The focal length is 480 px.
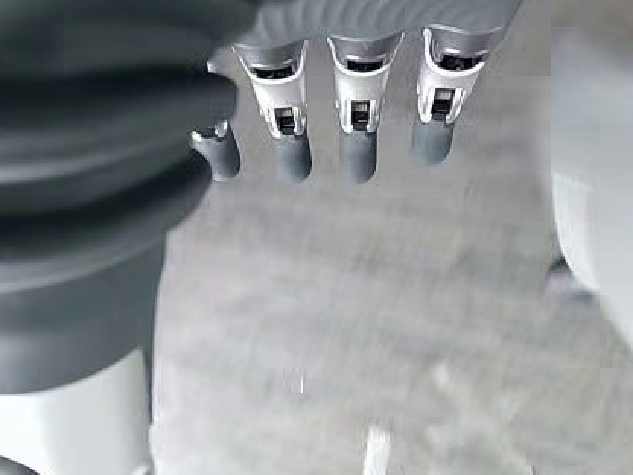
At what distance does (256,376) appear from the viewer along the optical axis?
3.513 ft

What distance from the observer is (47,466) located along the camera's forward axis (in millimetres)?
67

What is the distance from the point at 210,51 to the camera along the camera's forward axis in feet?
0.242

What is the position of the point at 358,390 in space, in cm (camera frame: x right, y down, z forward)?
(8.1, 29.2, 92.5)

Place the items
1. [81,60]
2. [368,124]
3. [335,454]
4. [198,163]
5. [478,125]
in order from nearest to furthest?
[81,60] < [198,163] < [368,124] < [478,125] < [335,454]

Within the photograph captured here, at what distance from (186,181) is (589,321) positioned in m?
0.712

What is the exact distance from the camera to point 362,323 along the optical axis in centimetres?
86.1

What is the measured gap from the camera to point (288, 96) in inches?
6.33

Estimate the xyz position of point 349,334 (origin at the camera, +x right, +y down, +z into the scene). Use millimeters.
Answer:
(61, 178, 887)

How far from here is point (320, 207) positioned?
822mm

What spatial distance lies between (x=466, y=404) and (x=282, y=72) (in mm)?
781

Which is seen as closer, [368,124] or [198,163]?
[198,163]

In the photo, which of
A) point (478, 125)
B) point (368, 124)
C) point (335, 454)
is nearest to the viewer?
point (368, 124)

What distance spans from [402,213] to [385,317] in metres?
0.196

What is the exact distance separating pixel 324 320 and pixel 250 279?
18.0 centimetres

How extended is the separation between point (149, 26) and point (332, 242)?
77.8 cm

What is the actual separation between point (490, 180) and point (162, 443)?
120.5 cm

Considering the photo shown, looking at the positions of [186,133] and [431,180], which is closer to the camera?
[186,133]

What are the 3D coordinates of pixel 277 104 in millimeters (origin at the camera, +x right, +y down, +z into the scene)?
(-13, -45, 162)

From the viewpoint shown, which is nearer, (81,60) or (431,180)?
(81,60)

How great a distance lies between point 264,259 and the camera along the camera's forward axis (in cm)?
93.4

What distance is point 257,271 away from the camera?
0.955m

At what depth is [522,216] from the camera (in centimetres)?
65.1
